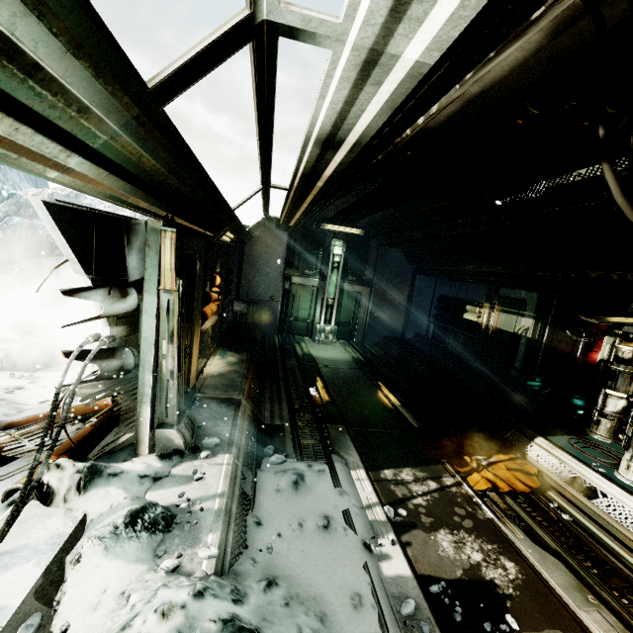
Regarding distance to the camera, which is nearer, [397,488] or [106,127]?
[106,127]

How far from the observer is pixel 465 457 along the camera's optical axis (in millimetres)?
5297

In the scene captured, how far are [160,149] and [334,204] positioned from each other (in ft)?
24.5

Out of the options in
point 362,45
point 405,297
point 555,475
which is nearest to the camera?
point 362,45

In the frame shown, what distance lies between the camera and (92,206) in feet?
61.1

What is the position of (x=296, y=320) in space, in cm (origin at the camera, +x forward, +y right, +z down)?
(1277, -82, 18)

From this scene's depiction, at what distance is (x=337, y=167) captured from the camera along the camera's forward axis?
143 inches

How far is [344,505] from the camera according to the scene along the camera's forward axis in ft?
13.0

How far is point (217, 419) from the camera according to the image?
4.76 meters

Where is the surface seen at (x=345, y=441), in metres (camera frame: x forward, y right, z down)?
(5.43, 0.50, 2.15)

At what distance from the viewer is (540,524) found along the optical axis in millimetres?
4121

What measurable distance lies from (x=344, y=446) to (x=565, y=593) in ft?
9.79

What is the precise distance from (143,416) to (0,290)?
13.1 m

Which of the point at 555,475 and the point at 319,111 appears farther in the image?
the point at 555,475

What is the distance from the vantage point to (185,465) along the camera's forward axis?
367 centimetres

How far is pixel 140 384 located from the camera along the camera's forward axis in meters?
3.52

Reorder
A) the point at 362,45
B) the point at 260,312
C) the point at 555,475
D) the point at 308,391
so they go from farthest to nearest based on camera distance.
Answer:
the point at 260,312, the point at 308,391, the point at 555,475, the point at 362,45

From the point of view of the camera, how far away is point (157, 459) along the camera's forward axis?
3.58m

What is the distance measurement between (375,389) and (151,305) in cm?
620

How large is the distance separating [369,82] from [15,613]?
4.04 metres

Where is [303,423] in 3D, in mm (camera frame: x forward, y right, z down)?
(5934, -250, 2012)

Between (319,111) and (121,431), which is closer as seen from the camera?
(319,111)

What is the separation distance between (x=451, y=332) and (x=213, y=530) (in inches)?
429
